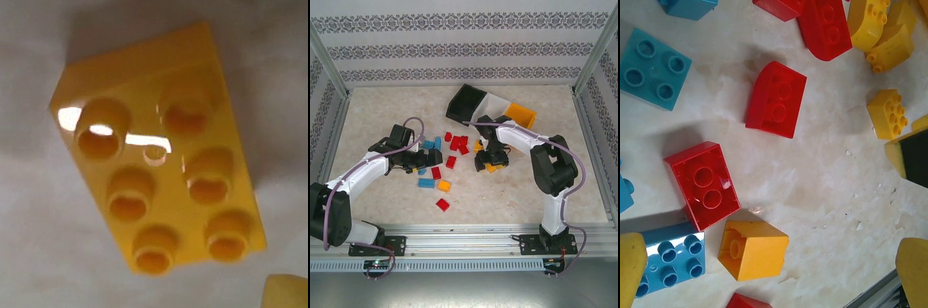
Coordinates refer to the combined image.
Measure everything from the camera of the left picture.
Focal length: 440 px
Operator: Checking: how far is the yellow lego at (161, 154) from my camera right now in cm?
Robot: 8.4 cm.
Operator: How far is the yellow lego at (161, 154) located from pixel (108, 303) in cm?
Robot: 7.7 cm.
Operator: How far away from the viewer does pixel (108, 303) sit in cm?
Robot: 14.2 cm.
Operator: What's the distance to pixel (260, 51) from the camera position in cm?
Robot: 9.3 cm.
